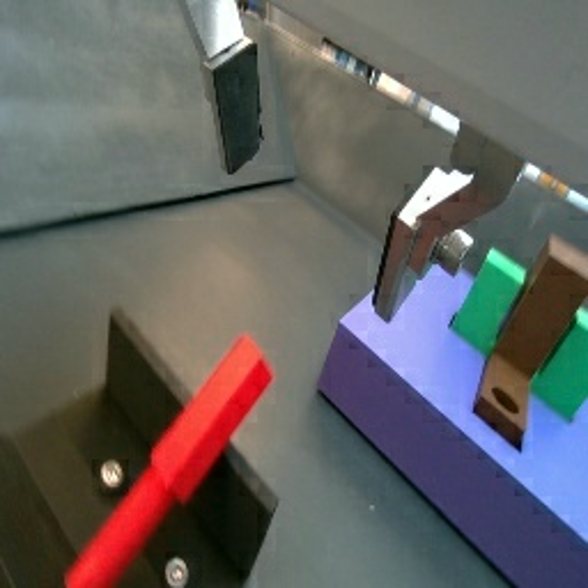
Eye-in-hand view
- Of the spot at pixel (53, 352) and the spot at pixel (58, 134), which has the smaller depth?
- The spot at pixel (53, 352)
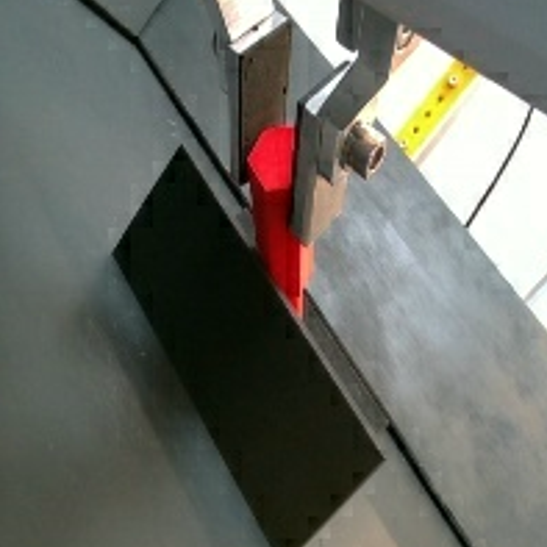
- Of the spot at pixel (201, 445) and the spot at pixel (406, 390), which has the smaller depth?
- The spot at pixel (201, 445)
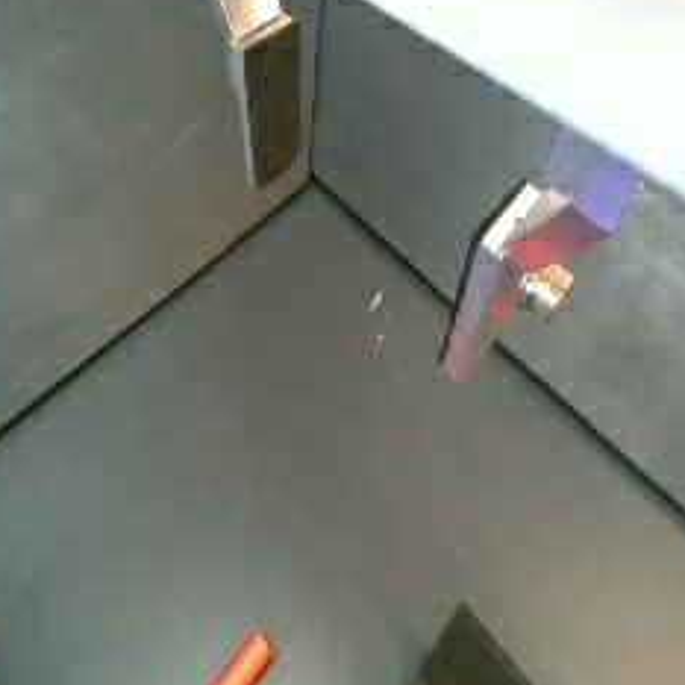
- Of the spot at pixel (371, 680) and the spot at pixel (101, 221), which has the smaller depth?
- The spot at pixel (371, 680)
